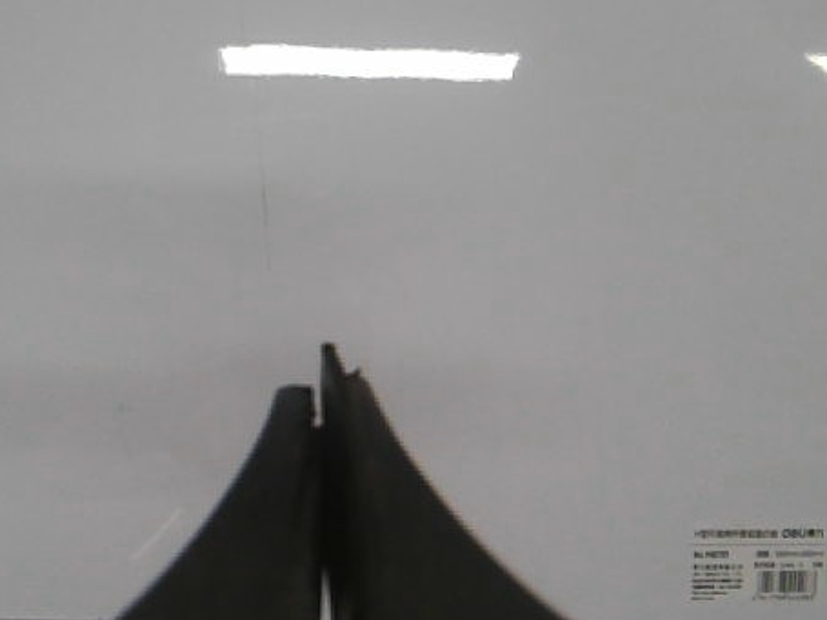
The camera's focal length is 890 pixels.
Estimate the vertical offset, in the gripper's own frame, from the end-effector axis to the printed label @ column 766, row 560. 16.5 centimetres down
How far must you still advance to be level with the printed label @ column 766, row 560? about 16.6 centimetres
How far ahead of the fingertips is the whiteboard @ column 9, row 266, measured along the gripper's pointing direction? about 18.7 centimetres
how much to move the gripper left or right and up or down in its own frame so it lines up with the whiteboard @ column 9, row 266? 10.9 centimetres to the left and 5.8 centimetres down
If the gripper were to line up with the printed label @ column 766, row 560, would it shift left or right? right
